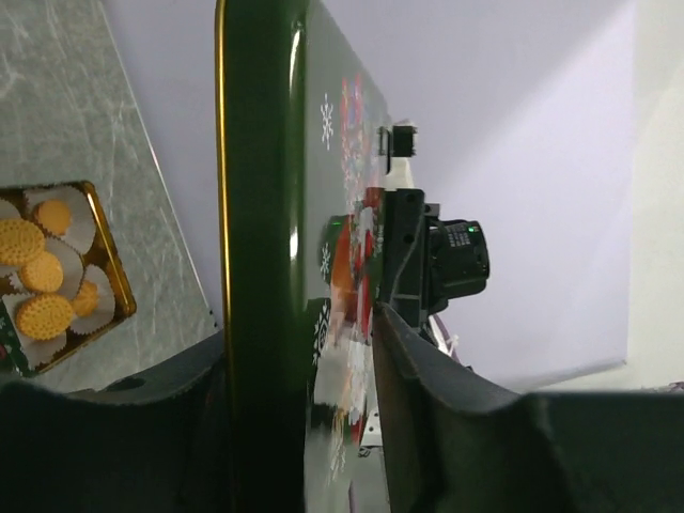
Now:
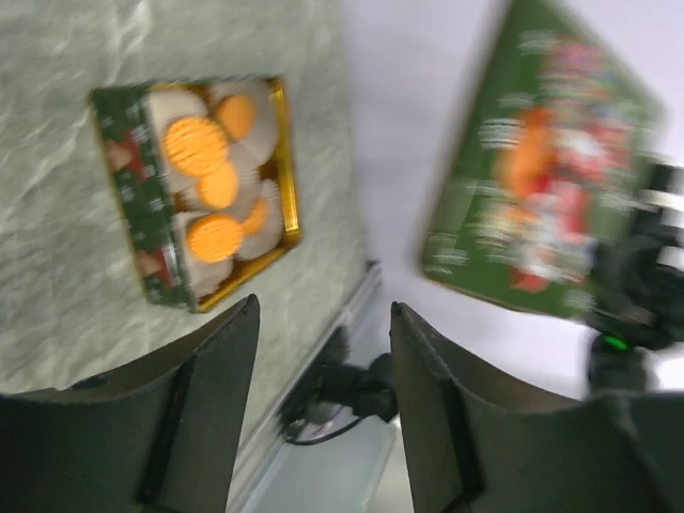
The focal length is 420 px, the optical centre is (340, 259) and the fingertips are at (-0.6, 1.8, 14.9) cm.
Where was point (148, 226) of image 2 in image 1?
out of view
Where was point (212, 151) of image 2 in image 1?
[29, 243]
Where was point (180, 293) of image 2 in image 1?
[11, 360]
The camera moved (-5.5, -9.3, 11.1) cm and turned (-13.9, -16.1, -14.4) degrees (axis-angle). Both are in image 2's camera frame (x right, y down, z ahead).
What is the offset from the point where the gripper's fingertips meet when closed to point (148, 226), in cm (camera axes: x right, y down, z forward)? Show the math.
Match in image 1: out of view, so can't triangulate
Estimated depth ≈ 30.1 cm
Right of the camera ≈ -13.9 cm
Down from the camera ≈ -2.3 cm
From the fingertips = (right, down, depth) - fingertips = (-13.9, -2.3, 30.1) - (-0.6, 1.8, 14.9) = (-13.3, -4.1, 15.2) cm
Is that point where the fingertips would close? no
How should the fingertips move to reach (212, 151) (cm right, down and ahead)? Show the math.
Match in image 1: (29, 243)
Lens distortion: small
Without the rotation = (29, 243) rotated by (13.9, 16.1, 14.4) degrees = (195, 91)
Parallax in y = 91 - 151 = -60 px
Pixels from centre = 91 - 259 = -168 px
Depth = (focal length * move down - pixels from centre * move ahead) / parallax = (420 * (-9.3) - (-168) * 11.1) / (-60) = (-3906 - (-1864.8)) / (-60) = -2041.2 / (-60) = 34.0 cm
Right of the camera = (x - centre x) * depth / focal length = (212 - 340) * 34.0 / 420 = -10.4 cm
Down from the camera = (y - centre y) * depth / focal length = (151 - 259) * 34.0 / 420 = -8.7 cm
From the fingertips = (right, down, depth) - fingertips = (-10.4, -8.7, 34.0) - (-0.6, 1.8, 14.9) = (-9.8, -10.5, 19.1) cm
Is that point where the fingertips would close? no
